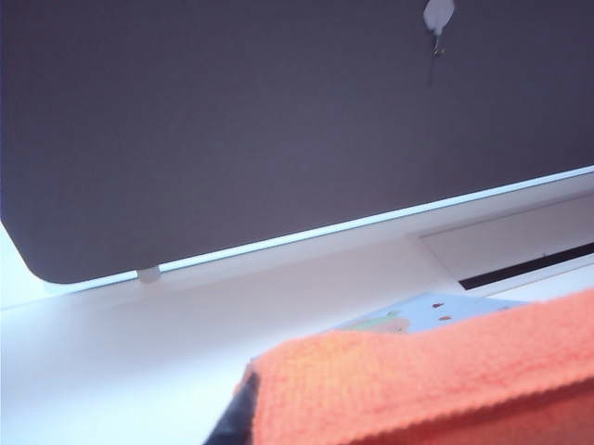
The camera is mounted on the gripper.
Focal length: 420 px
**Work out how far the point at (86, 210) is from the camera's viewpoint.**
388 mm from the camera.

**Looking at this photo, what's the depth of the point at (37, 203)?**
The depth is 368 mm.

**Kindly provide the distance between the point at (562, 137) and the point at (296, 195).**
Looks like 362 mm.

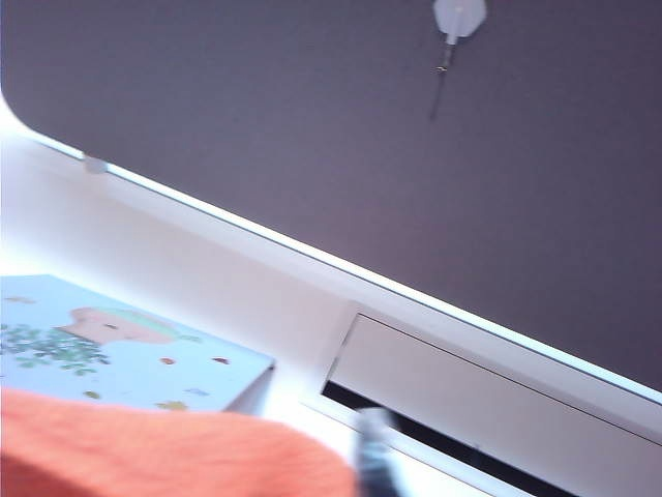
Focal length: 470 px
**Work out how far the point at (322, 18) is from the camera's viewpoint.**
321 mm from the camera.

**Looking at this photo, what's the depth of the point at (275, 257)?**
The depth is 458 mm.

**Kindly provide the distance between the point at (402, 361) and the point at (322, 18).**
Looks like 269 mm.

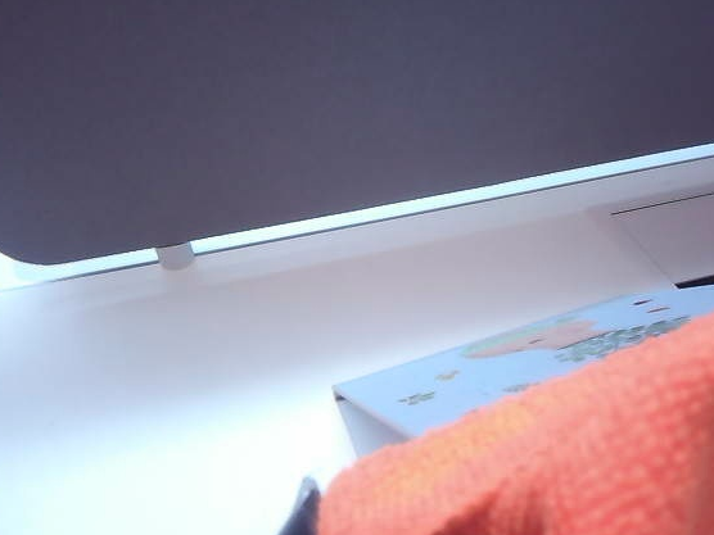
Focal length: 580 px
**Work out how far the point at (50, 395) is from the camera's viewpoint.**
339 mm from the camera.

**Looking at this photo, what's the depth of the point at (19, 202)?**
The depth is 351 mm.

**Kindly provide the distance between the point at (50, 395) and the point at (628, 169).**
Looks like 437 mm.

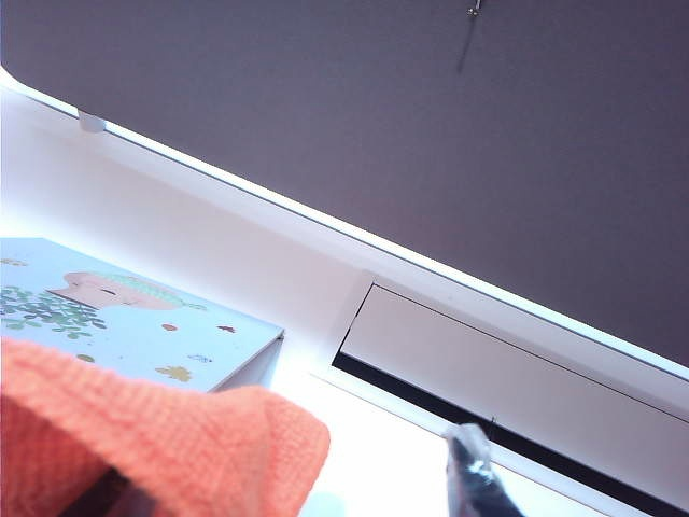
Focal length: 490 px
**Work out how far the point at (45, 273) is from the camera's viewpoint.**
289 mm from the camera.

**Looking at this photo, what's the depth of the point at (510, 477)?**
The depth is 321 mm.

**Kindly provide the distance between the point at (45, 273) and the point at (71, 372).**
Looks like 247 mm.

